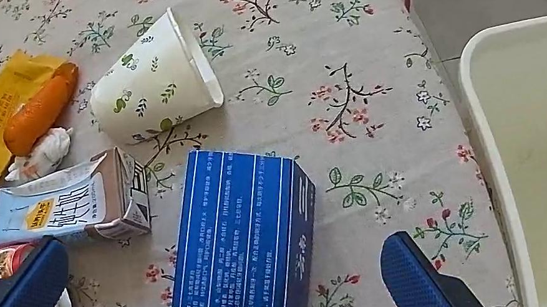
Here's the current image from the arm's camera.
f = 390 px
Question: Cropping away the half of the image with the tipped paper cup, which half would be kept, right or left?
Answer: right

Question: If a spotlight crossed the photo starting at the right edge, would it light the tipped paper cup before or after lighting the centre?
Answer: after

